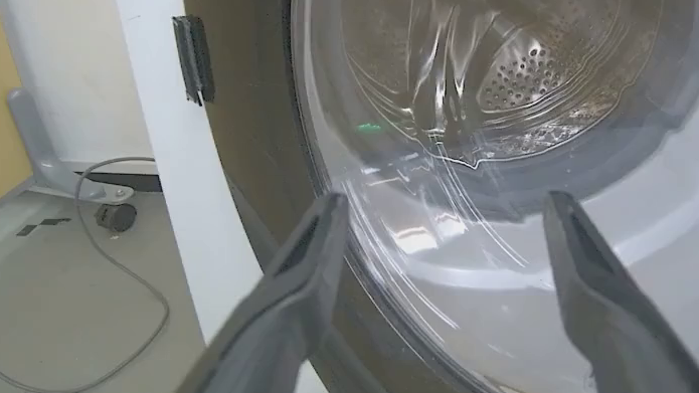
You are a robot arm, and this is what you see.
**Question:** How far away from the viewer does point (145, 328) sit?
**Answer:** I'd say 81 centimetres.

**Question:** Has point (50, 378) got more than 52 centimetres of space between it and the camera?
**Answer:** yes

**Question:** Straight-line distance, point (49, 165) to point (75, 347)?
**Answer:** Best guess: 43 centimetres.

**Question:** How far is point (98, 11) from point (96, 227)?
**Answer:** Somewhere around 40 centimetres.

**Question:** nearer the camera? point (75, 347) or point (49, 165)
**Answer:** Point (75, 347) is closer.

**Question:** Estimate the camera's range to point (96, 227).
**Answer:** I'd say 105 centimetres.

**Question:** Has point (5, 253) got more than 200 centimetres of space between it and the camera?
**Answer:** no

**Question:** How far is point (98, 11) from where the picture was taken?
**Answer:** About 94 centimetres from the camera.

